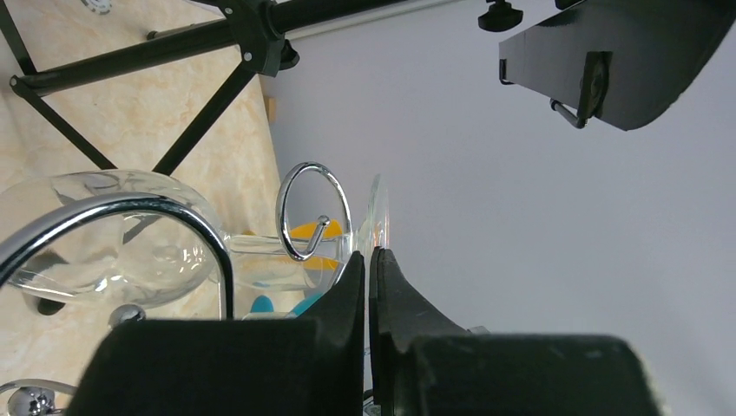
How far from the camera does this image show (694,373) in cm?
73.4

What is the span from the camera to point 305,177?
2.860 ft

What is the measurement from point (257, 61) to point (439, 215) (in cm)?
59.9

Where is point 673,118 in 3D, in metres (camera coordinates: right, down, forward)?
(0.527, -0.158, 0.651)

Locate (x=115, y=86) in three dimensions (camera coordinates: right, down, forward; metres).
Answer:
(-0.309, -0.146, 0.444)

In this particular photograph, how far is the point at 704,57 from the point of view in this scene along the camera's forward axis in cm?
6.6

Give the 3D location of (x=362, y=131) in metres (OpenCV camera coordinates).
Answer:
(-0.025, -0.166, 0.811)

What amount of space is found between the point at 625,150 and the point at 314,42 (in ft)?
2.115

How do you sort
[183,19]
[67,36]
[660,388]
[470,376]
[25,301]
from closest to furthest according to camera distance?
[470,376], [25,301], [67,36], [183,19], [660,388]

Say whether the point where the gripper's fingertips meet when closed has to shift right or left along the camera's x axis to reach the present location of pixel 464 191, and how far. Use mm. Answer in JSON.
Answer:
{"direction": "right", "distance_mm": 189}

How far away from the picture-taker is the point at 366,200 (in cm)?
84.6

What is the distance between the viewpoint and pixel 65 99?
0.387 meters

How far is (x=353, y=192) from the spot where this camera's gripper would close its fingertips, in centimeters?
70.4

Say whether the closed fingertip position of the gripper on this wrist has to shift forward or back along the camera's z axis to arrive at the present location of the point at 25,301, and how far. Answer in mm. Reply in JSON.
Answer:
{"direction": "forward", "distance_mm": 186}

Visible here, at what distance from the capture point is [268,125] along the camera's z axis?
77.6 cm

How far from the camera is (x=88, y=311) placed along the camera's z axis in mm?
388

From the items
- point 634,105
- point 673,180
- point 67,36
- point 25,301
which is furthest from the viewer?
point 673,180

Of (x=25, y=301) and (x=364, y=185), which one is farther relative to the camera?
(x=364, y=185)

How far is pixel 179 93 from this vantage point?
21.35 inches

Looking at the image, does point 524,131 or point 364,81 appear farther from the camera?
point 364,81

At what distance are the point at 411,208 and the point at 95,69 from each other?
0.615m

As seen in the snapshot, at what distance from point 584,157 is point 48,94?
0.785m

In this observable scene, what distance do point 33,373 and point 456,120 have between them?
0.713 m

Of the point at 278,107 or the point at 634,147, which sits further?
the point at 278,107

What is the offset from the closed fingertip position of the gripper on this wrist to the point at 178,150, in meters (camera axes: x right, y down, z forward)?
(-0.154, -0.065, 0.144)

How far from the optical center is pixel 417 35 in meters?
0.738

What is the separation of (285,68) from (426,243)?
596 mm
